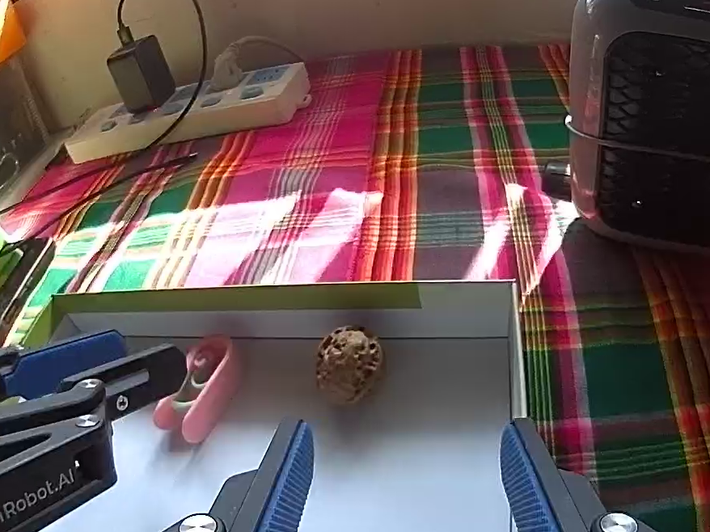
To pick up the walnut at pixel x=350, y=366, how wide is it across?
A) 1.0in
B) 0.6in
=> A
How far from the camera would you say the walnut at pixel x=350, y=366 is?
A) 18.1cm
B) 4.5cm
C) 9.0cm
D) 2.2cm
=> A
